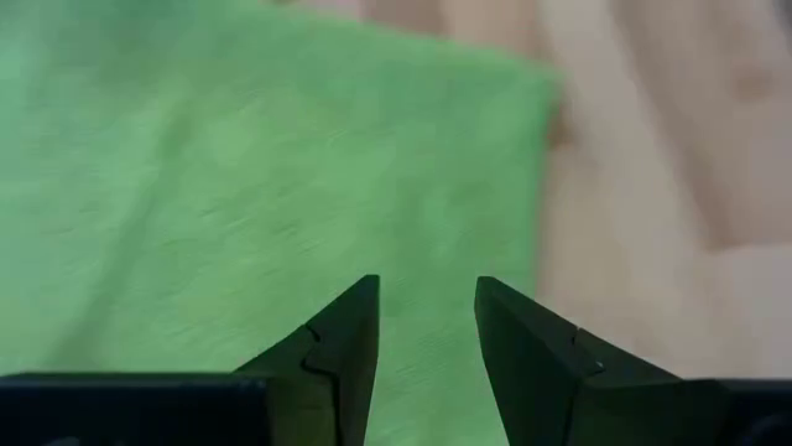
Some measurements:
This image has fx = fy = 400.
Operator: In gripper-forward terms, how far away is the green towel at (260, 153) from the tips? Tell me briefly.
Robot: Still 6.3 centimetres.
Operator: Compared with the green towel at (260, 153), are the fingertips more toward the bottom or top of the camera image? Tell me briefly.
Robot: The fingertips are nearer the bottom of the camera image than the green towel at (260, 153).
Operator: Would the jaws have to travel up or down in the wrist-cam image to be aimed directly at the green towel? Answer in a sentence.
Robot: Head up to aim at the green towel.
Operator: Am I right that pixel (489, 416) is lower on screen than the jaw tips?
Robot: Yes.
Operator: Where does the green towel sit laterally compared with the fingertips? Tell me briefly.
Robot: 6.6 centimetres left, roughly.
